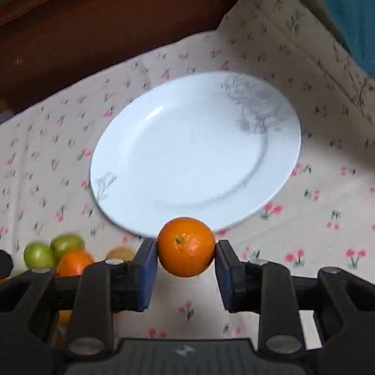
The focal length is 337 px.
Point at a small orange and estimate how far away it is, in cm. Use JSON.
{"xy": [186, 246], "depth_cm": 14.1}
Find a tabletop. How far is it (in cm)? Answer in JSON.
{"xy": [369, 225], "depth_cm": 21.9}
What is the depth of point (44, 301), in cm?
7.7
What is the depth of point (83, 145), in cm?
38.1
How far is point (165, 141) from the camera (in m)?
0.338
